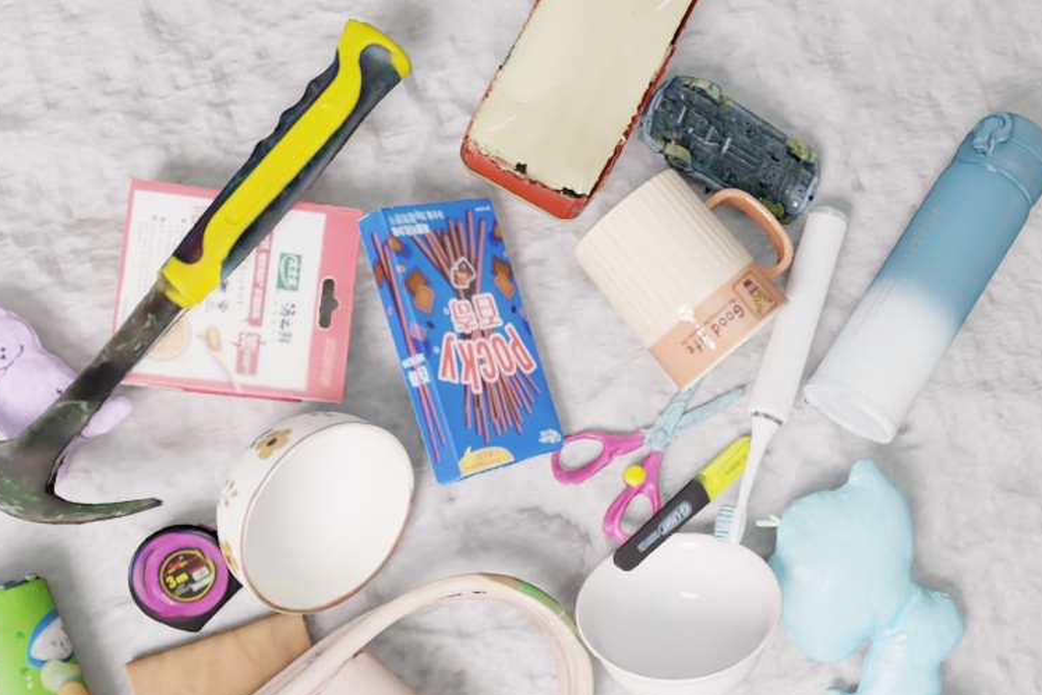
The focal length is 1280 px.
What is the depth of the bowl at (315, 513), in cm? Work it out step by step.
Edge pixels: (312, 412), (312, 613)
Physical size ≈ 11.1 cm
Apparent size = 613 - 412 = 201 px
Distance from the camera = focal length · physical size / apparent size = 1280 · 11.1 / 201 = 70.7 cm
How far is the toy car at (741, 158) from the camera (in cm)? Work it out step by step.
Edge pixels: (651, 97), (812, 200)
Physical size ≈ 11.9 cm
Apparent size = √((812 - 651)² + (200 - 97)²) = 191 px
Distance from the camera = focal length · physical size / apparent size = 1280 · 11.9 / 191 = 79.7 cm
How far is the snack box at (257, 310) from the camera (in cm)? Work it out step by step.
Edge pixels: (117, 280), (354, 308)
Physical size ≈ 13.5 cm
Apparent size = √((354 - 117)² + (308 - 280)²) = 239 px
Distance from the camera = focal length · physical size / apparent size = 1280 · 13.5 / 239 = 72.3 cm
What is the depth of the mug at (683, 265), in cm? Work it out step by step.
Edge pixels: (637, 188), (755, 334)
Physical size ≈ 11.2 cm
Apparent size = √((755 - 637)² + (334 - 188)²) = 188 px
Distance from the camera = focal length · physical size / apparent size = 1280 · 11.2 / 188 = 76.3 cm
